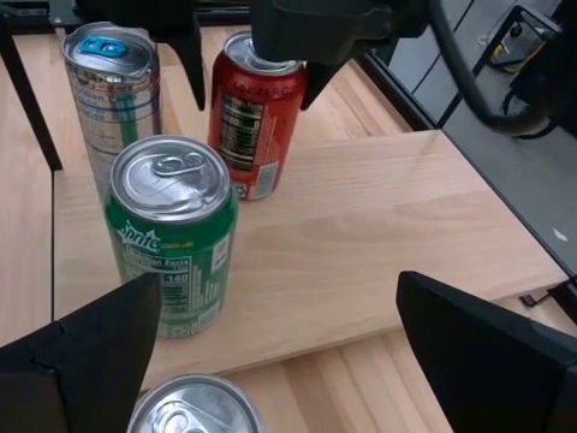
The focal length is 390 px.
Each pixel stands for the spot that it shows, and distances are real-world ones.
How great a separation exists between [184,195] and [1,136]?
1.125ft

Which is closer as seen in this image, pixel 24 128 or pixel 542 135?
pixel 24 128

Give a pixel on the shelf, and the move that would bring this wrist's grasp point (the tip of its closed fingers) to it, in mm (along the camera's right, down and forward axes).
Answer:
(382, 229), offset (82, -8, 241)

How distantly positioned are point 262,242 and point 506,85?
258.3 cm

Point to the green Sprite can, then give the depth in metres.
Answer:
[171, 241], 0.166 metres

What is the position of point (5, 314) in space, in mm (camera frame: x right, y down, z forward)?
(-215, 75, 273)

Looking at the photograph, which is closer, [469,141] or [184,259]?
[184,259]

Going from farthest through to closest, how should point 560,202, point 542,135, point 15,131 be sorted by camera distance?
point 542,135 → point 560,202 → point 15,131

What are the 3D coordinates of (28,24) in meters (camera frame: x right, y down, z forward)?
(-0.355, -0.263, 0.497)

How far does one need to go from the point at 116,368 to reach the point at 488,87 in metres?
2.702

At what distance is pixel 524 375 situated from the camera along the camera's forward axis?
68mm

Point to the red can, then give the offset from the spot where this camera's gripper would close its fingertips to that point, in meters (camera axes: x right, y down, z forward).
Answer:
(256, 114), offset (-0.021, -0.087, 0.150)

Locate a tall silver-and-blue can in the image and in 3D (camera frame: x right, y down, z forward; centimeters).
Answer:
(116,102), at (-9.8, -6.5, 21.3)

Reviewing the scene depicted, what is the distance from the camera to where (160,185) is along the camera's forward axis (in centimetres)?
16.8

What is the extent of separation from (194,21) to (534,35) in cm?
321.8

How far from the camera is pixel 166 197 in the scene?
166mm

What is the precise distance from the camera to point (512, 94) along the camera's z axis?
2257 mm

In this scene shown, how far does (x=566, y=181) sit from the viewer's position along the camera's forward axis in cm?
195.8

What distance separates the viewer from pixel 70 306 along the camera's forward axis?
250 mm

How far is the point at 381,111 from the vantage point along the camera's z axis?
539 mm

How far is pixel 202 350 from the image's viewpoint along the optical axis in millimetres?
253
